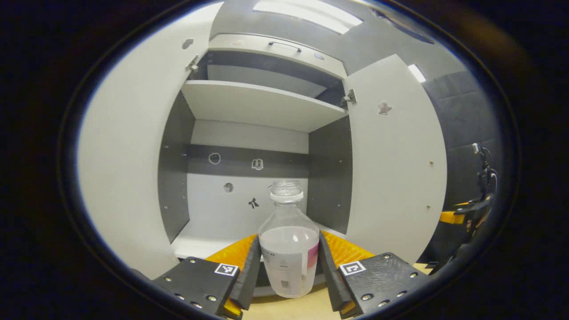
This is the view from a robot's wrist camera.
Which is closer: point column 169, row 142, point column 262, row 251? point column 262, row 251
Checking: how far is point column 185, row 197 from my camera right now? Roughly 408 millimetres.
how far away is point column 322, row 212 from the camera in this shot Approximately 513 millimetres.
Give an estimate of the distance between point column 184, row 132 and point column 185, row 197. I'd say 257 millimetres.
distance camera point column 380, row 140 306 millimetres, roughly.
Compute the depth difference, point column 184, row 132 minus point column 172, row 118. by 109 millimetres
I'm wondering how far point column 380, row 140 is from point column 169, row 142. Roughly 538 millimetres in a straight line.
